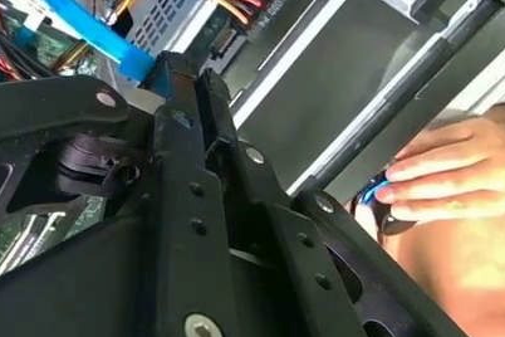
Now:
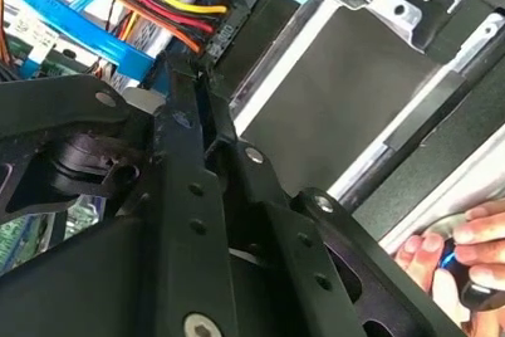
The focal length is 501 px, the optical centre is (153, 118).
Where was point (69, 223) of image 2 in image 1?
hidden
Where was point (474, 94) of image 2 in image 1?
[458, 56]
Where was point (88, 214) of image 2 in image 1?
hidden
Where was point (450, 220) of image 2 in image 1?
hidden
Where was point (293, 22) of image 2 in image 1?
out of view
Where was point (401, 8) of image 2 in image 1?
out of view
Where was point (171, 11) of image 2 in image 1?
out of view
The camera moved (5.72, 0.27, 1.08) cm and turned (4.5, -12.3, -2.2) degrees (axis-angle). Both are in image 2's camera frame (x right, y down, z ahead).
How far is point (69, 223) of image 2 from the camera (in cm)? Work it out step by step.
Same point in image 1: hidden, so can't triangulate
Estimated depth ≈ 37.9 cm
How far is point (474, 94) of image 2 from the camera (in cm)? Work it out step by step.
Same point in image 1: (458, 56)
Lens distortion: small
With the camera's turn undone = (458, 56) rotated by (-4.5, 12.3, 2.2) degrees = (630, 104)
Parallax in x = 630 − 474 = 156 px
Pixels from centre = 630 − 153 = 477 px
Depth = (focal length × move right − pixels from centre × move ahead) ÷ parallax = (501 × 5.72 − 477 × 1.08) ÷ 156 = (2865.72 − 515.16) ÷ 156 = 2350.56 ÷ 156 = 15.1 cm
